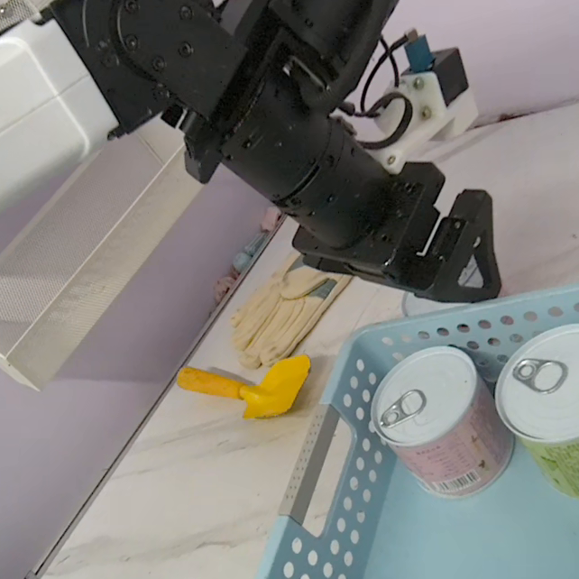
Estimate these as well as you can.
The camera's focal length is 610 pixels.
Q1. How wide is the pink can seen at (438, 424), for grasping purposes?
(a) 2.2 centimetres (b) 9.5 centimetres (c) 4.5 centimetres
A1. b

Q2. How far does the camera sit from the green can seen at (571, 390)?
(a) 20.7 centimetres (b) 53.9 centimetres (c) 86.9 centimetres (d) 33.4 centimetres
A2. d

